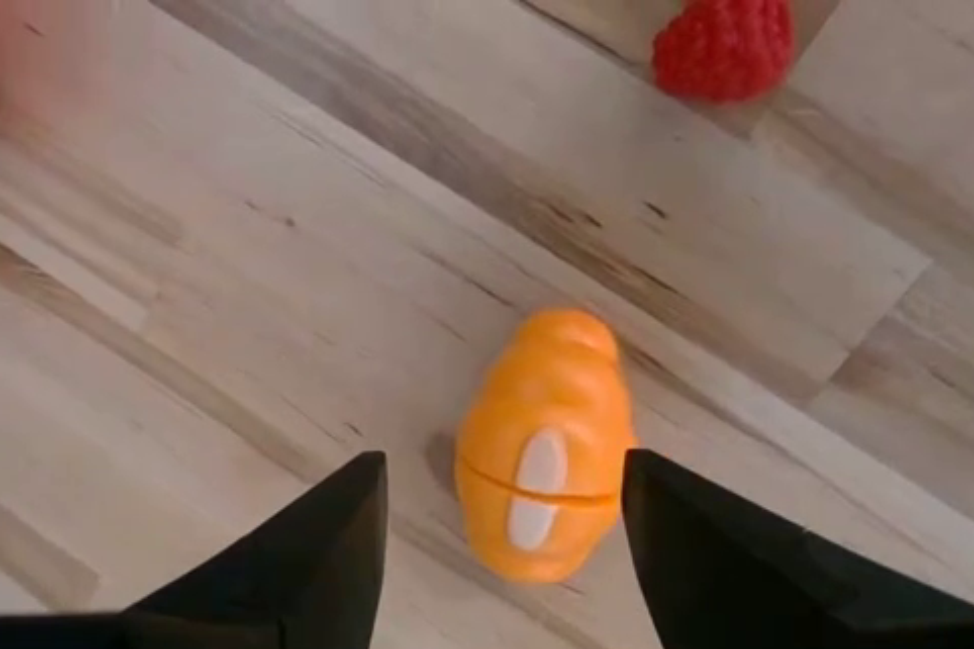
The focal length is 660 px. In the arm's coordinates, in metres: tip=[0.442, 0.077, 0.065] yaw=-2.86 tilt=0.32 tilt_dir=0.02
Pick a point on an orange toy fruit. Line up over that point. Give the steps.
Orange toy fruit: at (544, 437)
Spot straight below the gripper: (554, 399)
Gap right in the picture ≈ -0.001 m
Gap up in the picture ≈ -0.008 m
Picture right, in the arm's axes = (cos(yaw), sin(yaw)) = (cos(-2.86), sin(-2.86)) = (-0.961, -0.278)
Picture up, in the arm's axes = (-sin(yaw), cos(yaw)) = (0.278, -0.961)
Move = gap right × picture right + gap up × picture up = -0.001 × (-0.961, -0.278) + (-0.008) × (0.278, -0.961) = (-0.001, 0.008) m
Target = tip + move = (0.442, 0.077) + (-0.001, 0.008) = (0.441, 0.085) m
Length of the move = √((-0.001)² + 0.008²) = 0.008 m
Already lined up (within 0.02 m)? 0.008 < 0.02, so yes
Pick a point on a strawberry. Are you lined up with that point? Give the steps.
Strawberry: at (724, 49)
Spot straight below the gripper: (554, 399)
Gap right in the picture ≈ 0.028 m
Gap up in the picture ≈ 0.073 m
Picture right, in the arm's axes = (cos(yaw), sin(yaw)) = (cos(-2.86), sin(-2.86)) = (-0.961, -0.278)
Picture up, in the arm's axes = (-sin(yaw), cos(yaw)) = (0.278, -0.961)
Move = gap right × picture right + gap up × picture up = 0.028 × (-0.961, -0.278) + 0.073 × (0.278, -0.961) = (-0.007, -0.078) m
Target = tip + move = (0.442, 0.077) + (-0.007, -0.078) = (0.435, -0.001) m
Length of the move = √((-0.007)² + (-0.078)²) = 0.078 m
Lined up (within 0.02 m)? 0.078 ≥ 0.02, so no
